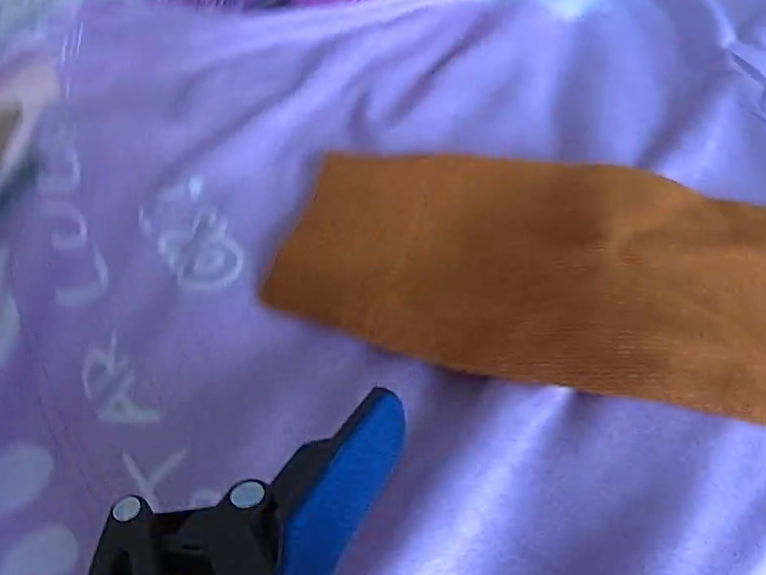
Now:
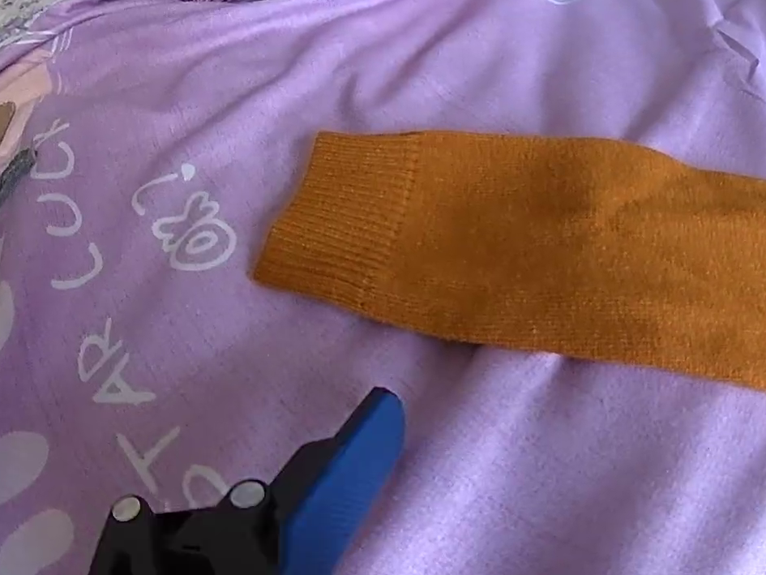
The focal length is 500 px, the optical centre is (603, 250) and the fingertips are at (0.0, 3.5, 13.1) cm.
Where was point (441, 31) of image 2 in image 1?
[453, 49]
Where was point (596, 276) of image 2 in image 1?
[608, 309]
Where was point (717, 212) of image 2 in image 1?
[729, 242]
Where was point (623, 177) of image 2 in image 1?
[635, 205]
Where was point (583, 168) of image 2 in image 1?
[594, 195]
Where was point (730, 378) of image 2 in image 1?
[739, 414]
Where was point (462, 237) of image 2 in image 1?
[472, 264]
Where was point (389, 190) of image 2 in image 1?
[399, 214]
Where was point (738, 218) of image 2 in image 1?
[749, 248]
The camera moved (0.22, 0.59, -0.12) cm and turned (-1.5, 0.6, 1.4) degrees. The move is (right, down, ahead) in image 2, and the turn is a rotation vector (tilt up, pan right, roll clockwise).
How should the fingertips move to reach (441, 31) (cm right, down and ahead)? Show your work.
Same point in image 1: (453, 49)
Lens distortion: too large to triangulate
Depth ≈ 24.9 cm
Right of the camera ≈ -9.1 cm
Down from the camera ≈ -12.2 cm
Offset = (right, down, depth) − fingertips = (-9.1, -12.2, 24.9) − (0.0, 3.5, 13.1) = (-9.1, -15.7, 11.8) cm
Between the fingers? no
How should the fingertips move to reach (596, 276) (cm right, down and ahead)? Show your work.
Same point in image 1: (608, 309)
Lens distortion: small
Corrected for the turn = (608, 309) rotated by (1.5, -0.6, -1.4) degrees = (604, 296)
Shift in y = 296 − 276 = 20 px
Pixels from centre = 296 − 250 = 46 px
Depth = (focal length × move down − pixels from centre × move ahead) / shift = (500 × 0.59 − 46 × (-0.12)) / 20 = (295 − (-5.52)) / 20 = 300.52 / 20 = 15.0 cm
Right of the camera = (x − centre x) × depth / focal length = (596 − 603) × 15.0 / 500 = -0.2 cm
Down from the camera = (y − centre y) × depth / focal length = (276 − 250) × 15.0 / 500 = 0.8 cm
Offset = (right, down, depth) − fingertips = (-0.2, 0.8, 15.0) − (0.0, 3.5, 13.1) = (-0.2, -2.7, 1.9) cm
Between the fingers? no
